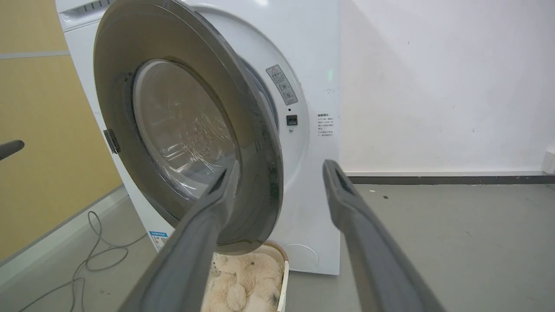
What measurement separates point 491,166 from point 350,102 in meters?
0.685

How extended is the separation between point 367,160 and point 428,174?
27.6cm

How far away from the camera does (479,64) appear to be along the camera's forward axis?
2.450ft

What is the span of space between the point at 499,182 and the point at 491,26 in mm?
659

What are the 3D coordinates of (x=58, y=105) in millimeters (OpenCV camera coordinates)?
(-961, -219, 886)

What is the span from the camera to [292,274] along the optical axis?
0.650 m

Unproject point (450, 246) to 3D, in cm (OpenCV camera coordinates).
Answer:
(57.0, 30.1, 67.4)

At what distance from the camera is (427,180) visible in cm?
95.8

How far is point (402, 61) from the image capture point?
791mm

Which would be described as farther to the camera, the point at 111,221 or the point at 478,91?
the point at 111,221

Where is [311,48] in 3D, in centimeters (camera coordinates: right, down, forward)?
(6.1, -18.7, 36.8)

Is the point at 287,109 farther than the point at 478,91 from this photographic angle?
No

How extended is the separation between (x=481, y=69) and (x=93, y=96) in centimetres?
125.5

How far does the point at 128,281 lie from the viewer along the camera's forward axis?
2.265ft

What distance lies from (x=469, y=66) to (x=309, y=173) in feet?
2.602

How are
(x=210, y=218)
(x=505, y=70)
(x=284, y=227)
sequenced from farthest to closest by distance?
(x=505, y=70)
(x=284, y=227)
(x=210, y=218)

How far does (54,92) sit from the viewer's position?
34.19 inches

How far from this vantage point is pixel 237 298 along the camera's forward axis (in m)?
0.474

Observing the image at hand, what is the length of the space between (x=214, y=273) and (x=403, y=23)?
102.0 cm

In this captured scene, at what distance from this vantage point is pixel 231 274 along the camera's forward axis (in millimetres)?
542

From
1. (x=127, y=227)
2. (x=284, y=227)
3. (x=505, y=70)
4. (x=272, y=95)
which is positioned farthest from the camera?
(x=127, y=227)

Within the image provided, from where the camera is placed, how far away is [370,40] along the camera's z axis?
0.784 metres

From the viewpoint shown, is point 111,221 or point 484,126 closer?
point 484,126
